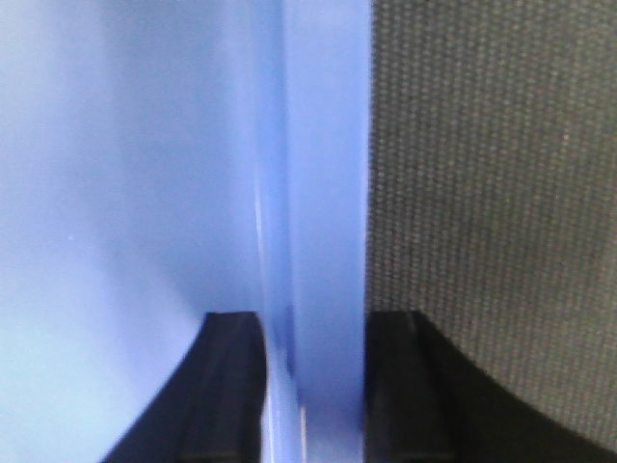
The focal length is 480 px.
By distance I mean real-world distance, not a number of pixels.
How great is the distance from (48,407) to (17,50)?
99 millimetres

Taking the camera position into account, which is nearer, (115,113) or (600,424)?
(115,113)

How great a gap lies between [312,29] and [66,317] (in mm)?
95

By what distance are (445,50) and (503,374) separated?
8.6cm

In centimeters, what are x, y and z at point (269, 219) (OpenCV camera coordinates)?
(-0.9, 0.1, 10.8)

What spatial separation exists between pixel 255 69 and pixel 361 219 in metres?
0.04

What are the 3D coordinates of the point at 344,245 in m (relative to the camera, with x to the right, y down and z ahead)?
(0.007, 0.006, 0.089)

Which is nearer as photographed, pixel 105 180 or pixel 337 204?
pixel 337 204

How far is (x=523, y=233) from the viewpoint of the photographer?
118 millimetres

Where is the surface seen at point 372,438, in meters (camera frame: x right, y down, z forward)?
(0.012, 0.040, 0.087)

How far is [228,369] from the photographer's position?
0.276ft

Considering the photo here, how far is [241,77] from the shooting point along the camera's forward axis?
0.329 ft

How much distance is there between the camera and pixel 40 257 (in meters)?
0.12

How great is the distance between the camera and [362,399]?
9.4 cm

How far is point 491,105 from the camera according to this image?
110 millimetres

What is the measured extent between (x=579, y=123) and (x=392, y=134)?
4.2 centimetres

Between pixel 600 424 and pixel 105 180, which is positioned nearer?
pixel 105 180

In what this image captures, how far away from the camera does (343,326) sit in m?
0.09

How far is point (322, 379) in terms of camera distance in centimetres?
9.5

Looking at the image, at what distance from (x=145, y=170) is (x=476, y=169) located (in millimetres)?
78

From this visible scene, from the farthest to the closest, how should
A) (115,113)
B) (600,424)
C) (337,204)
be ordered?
1. (600,424)
2. (115,113)
3. (337,204)

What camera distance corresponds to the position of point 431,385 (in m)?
0.08

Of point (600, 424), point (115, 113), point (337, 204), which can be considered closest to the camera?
point (337, 204)
